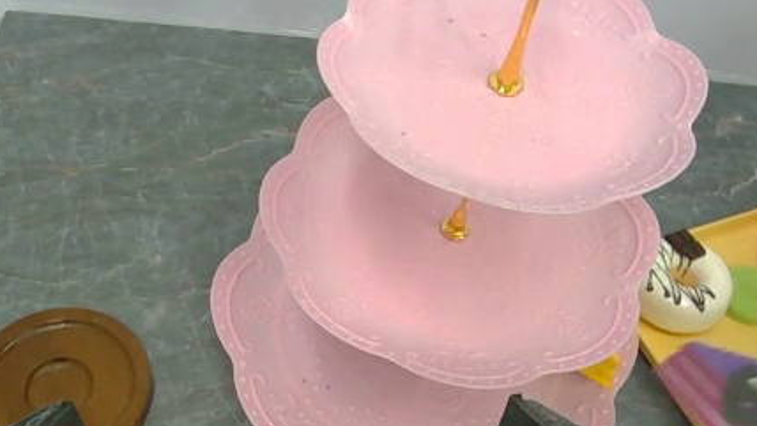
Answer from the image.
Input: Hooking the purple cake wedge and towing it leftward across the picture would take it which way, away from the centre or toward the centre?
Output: toward the centre
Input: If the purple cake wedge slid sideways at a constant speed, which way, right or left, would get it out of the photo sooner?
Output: right
